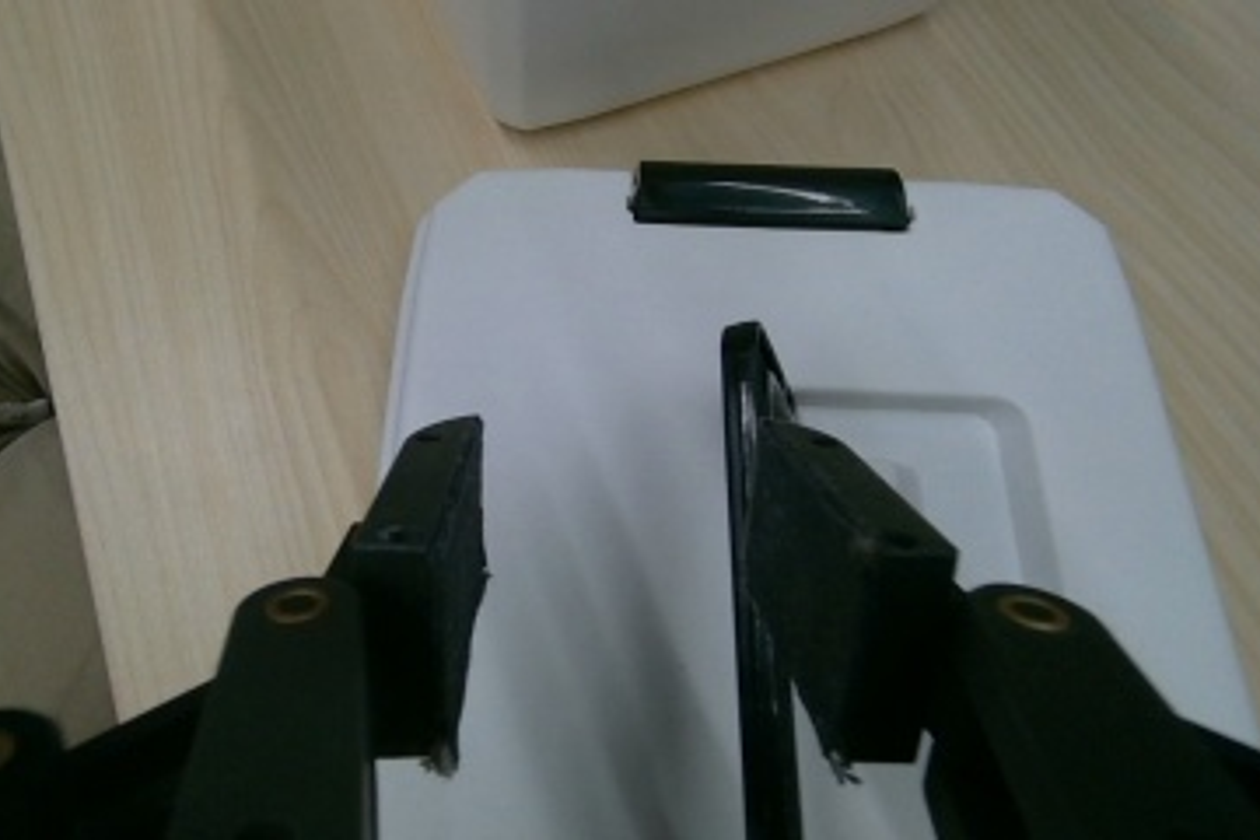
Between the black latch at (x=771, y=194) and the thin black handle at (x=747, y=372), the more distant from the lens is the black latch.
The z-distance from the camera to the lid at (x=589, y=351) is 17.5 cm.
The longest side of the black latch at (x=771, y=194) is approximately 6.6 cm.
